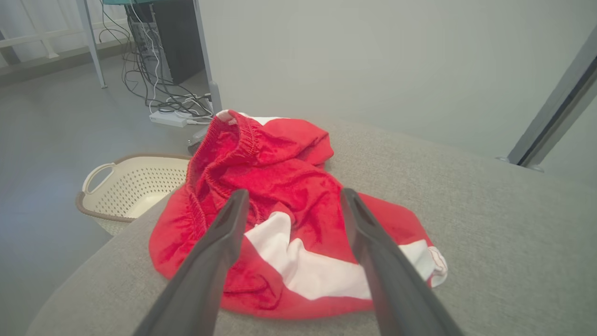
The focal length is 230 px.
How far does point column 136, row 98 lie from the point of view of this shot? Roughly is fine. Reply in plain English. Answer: The depth is 1.46 meters.
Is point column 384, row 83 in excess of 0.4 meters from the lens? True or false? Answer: true
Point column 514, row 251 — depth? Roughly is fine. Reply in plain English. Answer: It's 0.20 meters away.
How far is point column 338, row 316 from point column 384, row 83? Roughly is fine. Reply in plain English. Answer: Roughly 0.58 meters in a straight line.
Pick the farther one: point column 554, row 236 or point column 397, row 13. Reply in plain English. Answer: Point column 397, row 13, it's more distant.
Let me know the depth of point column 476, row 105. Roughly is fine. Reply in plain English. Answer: 0.52 meters or so.
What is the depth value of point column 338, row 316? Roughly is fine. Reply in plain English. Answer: I'd say 0.16 meters.
